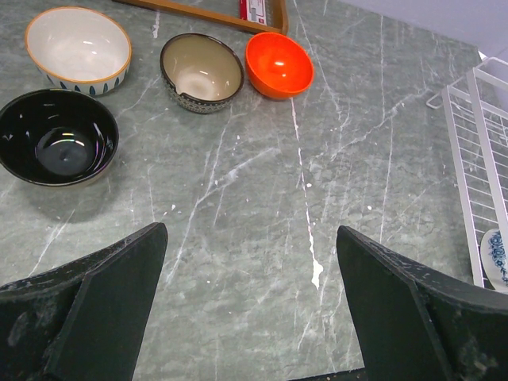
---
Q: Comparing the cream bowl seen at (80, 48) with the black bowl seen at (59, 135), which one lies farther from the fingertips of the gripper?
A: the cream bowl
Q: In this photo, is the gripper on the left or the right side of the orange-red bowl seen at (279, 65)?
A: left
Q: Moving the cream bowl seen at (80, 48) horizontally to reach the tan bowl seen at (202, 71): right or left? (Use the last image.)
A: right
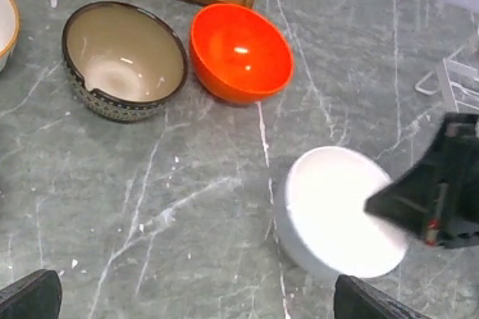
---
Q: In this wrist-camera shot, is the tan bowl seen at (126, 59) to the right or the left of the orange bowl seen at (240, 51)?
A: left
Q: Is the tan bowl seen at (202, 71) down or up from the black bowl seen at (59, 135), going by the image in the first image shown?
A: up
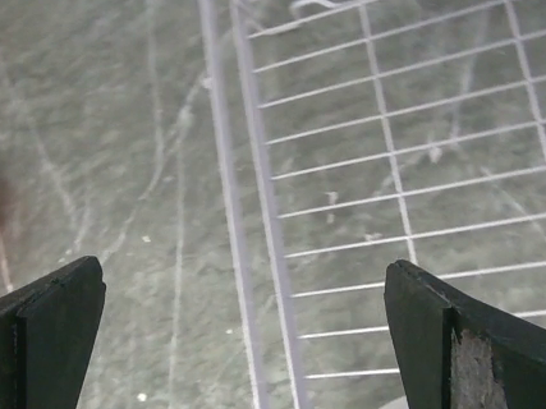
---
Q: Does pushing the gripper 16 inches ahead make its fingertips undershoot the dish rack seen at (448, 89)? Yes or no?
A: no
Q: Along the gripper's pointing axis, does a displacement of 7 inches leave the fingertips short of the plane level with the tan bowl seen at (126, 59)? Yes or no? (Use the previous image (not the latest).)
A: yes
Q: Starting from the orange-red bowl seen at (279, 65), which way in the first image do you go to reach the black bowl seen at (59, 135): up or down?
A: down
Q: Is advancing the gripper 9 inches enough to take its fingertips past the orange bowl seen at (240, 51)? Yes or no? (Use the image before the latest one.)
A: no
